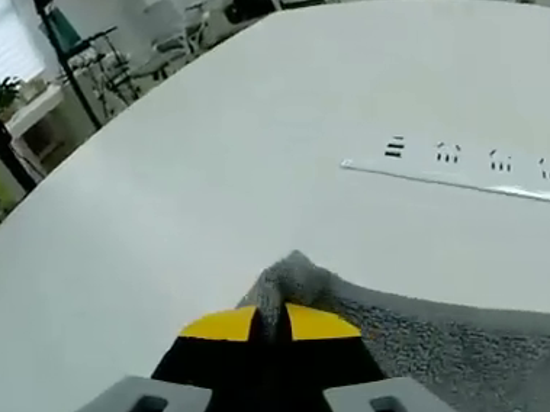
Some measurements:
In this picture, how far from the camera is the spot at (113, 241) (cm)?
24.5 cm
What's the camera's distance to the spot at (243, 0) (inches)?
76.6 in
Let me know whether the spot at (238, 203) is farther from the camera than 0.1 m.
yes
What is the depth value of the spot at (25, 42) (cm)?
264.4 cm
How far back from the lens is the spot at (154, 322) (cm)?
17.6 cm
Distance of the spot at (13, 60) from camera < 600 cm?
yes
